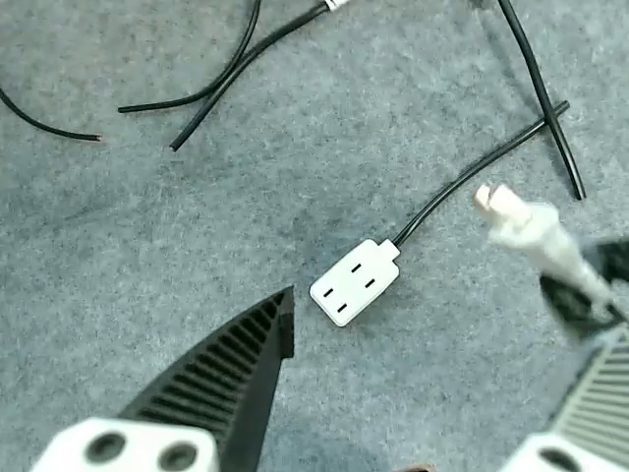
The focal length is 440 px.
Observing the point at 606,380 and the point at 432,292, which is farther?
the point at 432,292

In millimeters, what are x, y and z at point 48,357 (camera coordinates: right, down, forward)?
(-177, 81, 297)

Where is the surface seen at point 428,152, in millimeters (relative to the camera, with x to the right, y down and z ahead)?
(69, -50, 266)

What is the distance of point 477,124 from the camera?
0.863 feet

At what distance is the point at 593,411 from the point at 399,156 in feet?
0.666

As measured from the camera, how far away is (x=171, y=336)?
0.285 meters

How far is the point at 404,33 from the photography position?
0.267 m

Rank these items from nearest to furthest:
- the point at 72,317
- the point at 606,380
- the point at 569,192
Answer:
the point at 606,380 < the point at 569,192 < the point at 72,317

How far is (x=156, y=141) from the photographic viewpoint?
0.934ft

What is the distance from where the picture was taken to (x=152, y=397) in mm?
86

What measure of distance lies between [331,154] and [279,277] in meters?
0.083

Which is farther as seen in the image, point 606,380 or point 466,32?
point 466,32

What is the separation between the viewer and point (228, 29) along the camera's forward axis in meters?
0.278

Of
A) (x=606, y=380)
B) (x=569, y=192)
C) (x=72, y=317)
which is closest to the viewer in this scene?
(x=606, y=380)

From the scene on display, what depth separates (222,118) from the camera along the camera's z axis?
0.918ft

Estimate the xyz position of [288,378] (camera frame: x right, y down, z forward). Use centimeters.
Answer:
(-1.6, 8.9, 28.1)

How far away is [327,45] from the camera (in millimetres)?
272

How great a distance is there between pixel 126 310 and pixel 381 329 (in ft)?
0.542

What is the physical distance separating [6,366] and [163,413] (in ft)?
0.942

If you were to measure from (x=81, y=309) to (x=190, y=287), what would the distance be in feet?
0.252

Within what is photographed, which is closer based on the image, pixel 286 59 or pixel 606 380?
pixel 606 380

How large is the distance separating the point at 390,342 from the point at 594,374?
0.187 m

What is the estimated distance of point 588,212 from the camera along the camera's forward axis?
259mm
